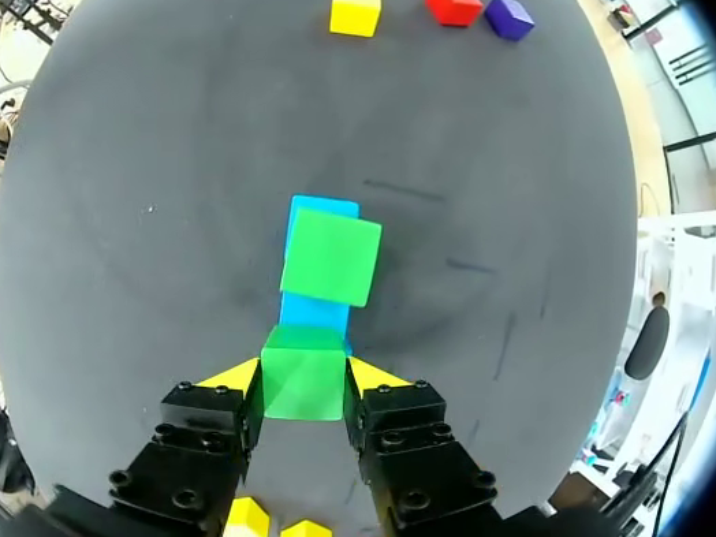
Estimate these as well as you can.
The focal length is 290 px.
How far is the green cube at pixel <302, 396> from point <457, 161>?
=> 153 millimetres.
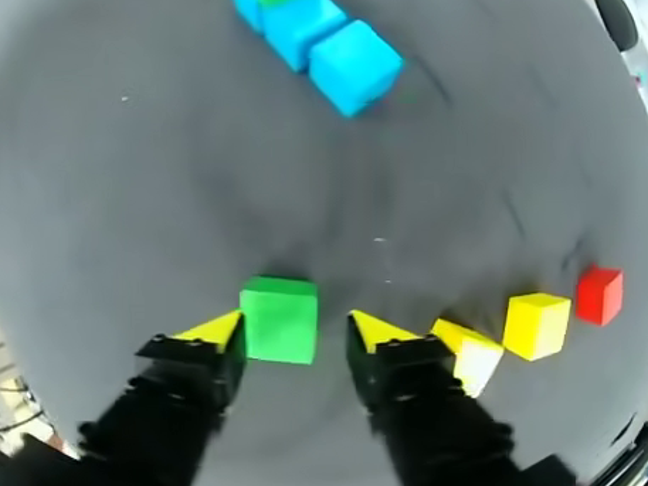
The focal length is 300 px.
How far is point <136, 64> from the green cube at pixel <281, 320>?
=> 165 millimetres.
